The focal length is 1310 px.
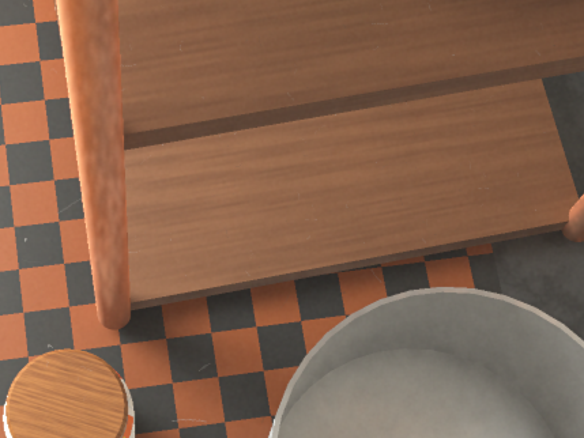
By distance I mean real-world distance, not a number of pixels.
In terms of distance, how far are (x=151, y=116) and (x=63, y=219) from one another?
281 millimetres

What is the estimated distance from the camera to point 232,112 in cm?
56.6

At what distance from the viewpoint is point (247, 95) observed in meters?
0.57

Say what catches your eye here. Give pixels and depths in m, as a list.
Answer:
- jar [71, 423]: 0.682 m

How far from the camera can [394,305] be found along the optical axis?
71.8 centimetres

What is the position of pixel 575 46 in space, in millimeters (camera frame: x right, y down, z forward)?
(126, -76, 594)

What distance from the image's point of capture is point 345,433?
79.4cm

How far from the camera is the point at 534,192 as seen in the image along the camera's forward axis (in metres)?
0.85

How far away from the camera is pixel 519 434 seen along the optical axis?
2.640ft

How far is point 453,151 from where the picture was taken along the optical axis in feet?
2.79

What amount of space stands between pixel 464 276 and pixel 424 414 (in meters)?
0.10

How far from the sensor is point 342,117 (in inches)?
33.50

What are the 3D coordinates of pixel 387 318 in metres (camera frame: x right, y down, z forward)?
(0.054, 0.056, 0.742)
